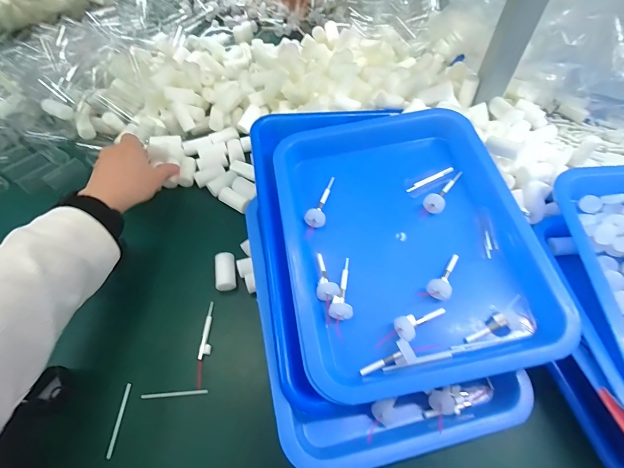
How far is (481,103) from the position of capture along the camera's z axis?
0.431 meters

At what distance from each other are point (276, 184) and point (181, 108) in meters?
0.243

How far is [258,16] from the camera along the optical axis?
714 mm

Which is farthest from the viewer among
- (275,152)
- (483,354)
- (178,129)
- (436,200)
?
(178,129)

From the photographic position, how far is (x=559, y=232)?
0.349 m

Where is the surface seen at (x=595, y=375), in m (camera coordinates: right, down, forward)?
(0.234, 0.117, 0.258)

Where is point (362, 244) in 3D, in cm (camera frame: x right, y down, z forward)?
(5.2, 1.1, 33.6)

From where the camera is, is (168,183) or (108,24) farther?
(108,24)

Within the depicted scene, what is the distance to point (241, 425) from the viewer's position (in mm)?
304

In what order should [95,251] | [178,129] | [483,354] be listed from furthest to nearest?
[178,129] → [95,251] → [483,354]

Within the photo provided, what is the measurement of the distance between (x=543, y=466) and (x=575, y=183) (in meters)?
0.279

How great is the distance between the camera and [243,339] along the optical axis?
34.6 cm

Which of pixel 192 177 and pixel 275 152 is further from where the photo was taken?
pixel 192 177

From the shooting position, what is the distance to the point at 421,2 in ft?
2.018

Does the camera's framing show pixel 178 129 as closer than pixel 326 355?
No

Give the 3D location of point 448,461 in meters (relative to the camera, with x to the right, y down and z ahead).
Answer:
(0.122, 0.202, 0.280)

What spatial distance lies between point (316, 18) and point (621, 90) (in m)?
0.546

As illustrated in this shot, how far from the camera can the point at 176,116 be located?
1.623ft

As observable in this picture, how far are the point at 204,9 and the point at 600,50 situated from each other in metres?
0.718

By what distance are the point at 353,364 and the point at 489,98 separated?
378 millimetres

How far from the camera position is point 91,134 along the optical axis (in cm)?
50.2

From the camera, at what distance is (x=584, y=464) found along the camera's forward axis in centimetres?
25.9

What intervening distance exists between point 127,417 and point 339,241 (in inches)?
9.99
